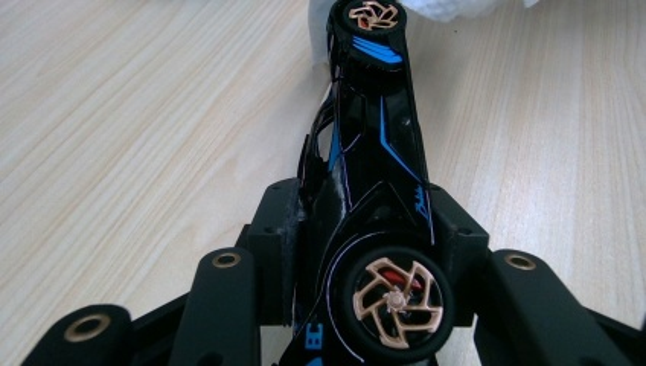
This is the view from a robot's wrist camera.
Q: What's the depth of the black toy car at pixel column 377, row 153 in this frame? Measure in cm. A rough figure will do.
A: 9 centimetres
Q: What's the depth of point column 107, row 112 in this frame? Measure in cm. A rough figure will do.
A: 19 centimetres
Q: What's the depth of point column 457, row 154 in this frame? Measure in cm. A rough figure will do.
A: 16 centimetres
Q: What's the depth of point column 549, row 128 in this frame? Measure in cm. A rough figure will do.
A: 16 centimetres
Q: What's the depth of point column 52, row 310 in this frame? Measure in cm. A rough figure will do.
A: 13 centimetres
